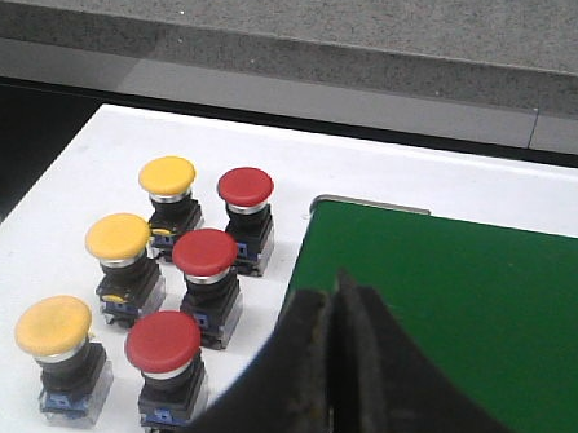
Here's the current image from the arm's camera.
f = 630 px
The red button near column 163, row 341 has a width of 3.8 centimeters.
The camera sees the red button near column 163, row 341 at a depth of 33.5 centimeters.
